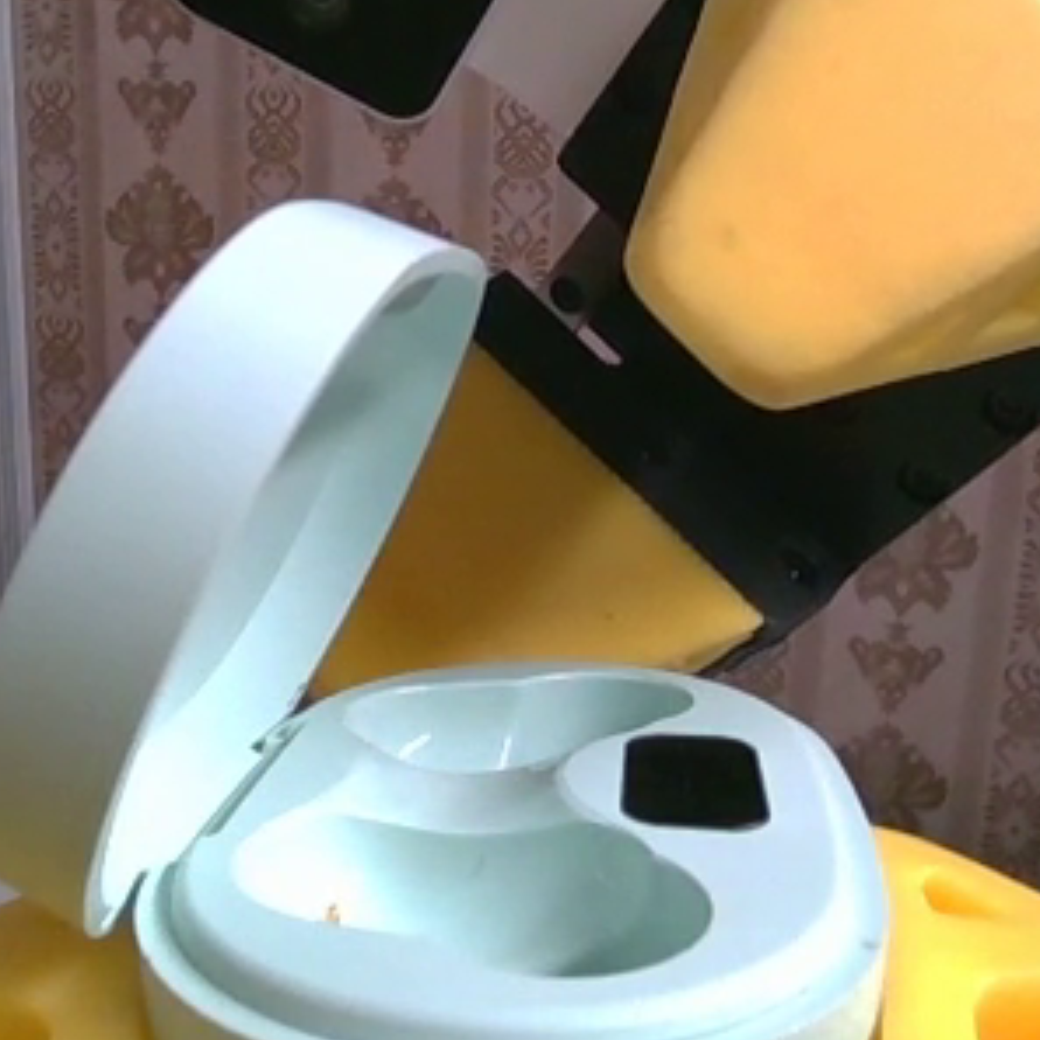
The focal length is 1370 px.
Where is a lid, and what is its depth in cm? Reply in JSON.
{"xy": [222, 505], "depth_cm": 6.7}
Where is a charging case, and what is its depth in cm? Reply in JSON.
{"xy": [653, 915], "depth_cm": 7.9}
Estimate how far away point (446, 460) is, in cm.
16.4
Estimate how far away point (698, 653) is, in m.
0.167
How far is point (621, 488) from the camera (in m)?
0.176
